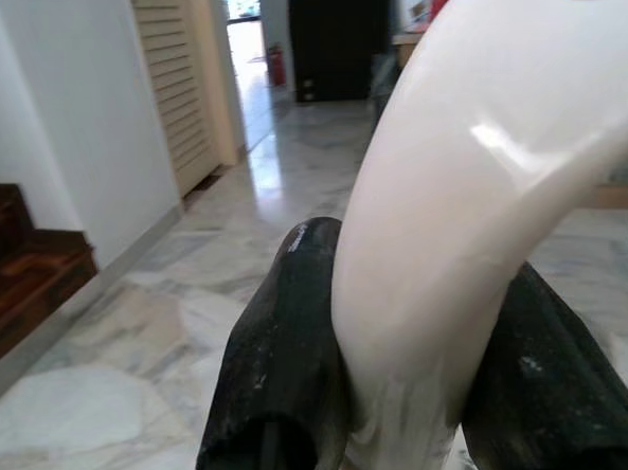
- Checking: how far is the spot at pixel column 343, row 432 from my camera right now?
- The camera is separated from the spot at pixel column 343, row 432 by 0.063 m.
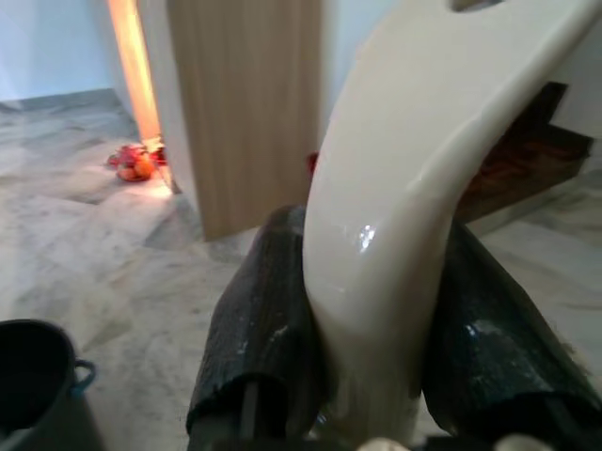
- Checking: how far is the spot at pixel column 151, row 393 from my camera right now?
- The camera is separated from the spot at pixel column 151, row 393 by 0.870 m.
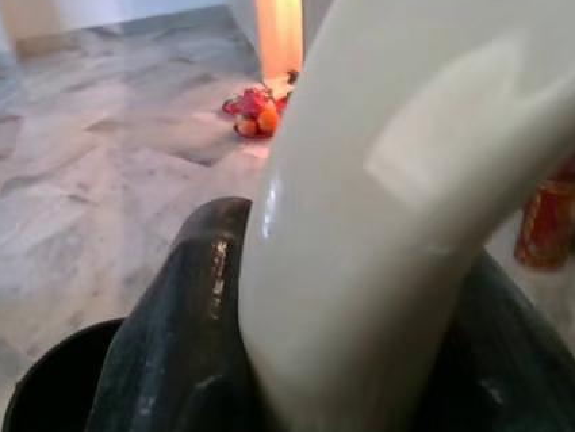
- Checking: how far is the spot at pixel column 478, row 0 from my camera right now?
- The camera is separated from the spot at pixel column 478, row 0 by 0.067 m.
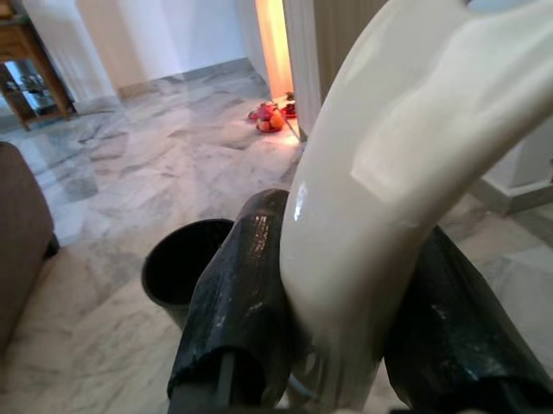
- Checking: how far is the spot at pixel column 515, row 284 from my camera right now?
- The camera is separated from the spot at pixel column 515, row 284 by 0.944 m.
